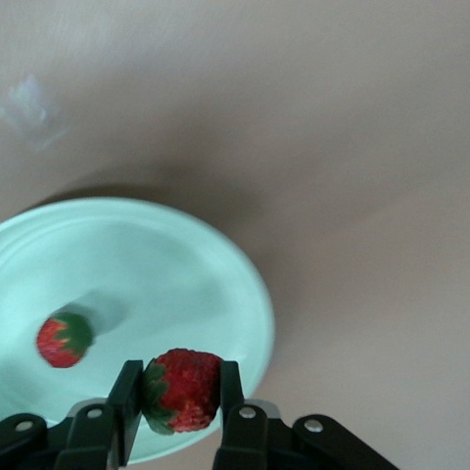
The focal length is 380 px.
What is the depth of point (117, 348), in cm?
25.3
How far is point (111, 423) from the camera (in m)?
0.112
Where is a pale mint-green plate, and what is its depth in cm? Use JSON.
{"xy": [132, 256], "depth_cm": 22.9}
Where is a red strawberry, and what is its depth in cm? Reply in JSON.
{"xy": [186, 387], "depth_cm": 14.6}
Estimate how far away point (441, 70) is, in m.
0.218
